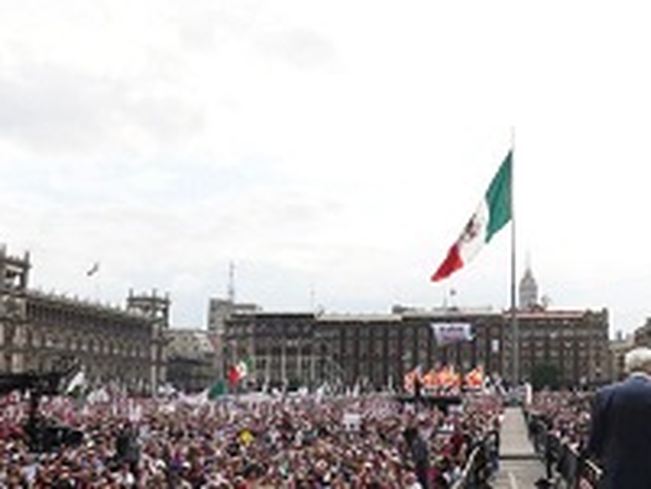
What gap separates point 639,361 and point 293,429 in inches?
1283

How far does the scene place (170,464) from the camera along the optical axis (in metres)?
24.9

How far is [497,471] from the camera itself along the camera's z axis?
34.0m

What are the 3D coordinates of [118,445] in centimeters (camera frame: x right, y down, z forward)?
(-558, 571, 2905)

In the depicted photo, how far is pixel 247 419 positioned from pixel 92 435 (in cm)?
1301

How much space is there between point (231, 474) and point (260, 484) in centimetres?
283

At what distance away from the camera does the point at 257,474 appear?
812 inches

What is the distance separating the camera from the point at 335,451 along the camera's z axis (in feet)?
85.7

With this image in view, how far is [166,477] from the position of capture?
22.0 metres

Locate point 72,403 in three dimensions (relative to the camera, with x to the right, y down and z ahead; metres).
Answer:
(-14.03, 9.12, 59.57)

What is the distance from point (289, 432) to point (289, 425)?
325 cm

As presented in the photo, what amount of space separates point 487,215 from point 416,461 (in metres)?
6.63

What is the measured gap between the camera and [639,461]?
531 centimetres

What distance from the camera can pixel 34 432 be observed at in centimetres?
1425

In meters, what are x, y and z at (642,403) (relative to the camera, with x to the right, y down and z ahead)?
(1.93, 0.95, 5.31)

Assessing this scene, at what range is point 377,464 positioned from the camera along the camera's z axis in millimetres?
21344

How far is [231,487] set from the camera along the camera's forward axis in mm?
17667
